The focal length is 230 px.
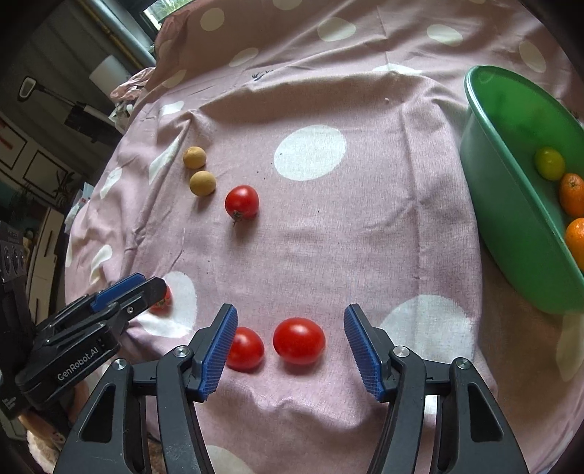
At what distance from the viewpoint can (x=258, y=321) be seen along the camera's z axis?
5.88 inches

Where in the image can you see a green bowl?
(504,218)

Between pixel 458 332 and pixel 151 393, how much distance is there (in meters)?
0.139

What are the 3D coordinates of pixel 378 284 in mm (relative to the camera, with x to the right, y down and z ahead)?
(54, 21, 131)

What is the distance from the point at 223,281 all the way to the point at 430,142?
19.0 centimetres

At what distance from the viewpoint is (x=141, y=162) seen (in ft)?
0.877

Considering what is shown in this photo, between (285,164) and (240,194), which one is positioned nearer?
(240,194)

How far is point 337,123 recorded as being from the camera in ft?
0.618

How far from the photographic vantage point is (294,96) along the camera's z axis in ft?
0.649

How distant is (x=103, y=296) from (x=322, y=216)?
7.31 inches

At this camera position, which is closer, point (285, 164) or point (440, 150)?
point (440, 150)

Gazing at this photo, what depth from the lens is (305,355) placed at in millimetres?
114

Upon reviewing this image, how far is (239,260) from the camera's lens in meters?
0.171

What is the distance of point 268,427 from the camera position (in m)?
0.095

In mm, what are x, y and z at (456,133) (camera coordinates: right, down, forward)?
(128, -90, 121)

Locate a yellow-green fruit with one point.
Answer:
(549,163)

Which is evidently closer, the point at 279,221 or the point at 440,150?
the point at 440,150

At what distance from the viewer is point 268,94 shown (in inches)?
8.05

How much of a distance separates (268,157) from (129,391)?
0.206 meters
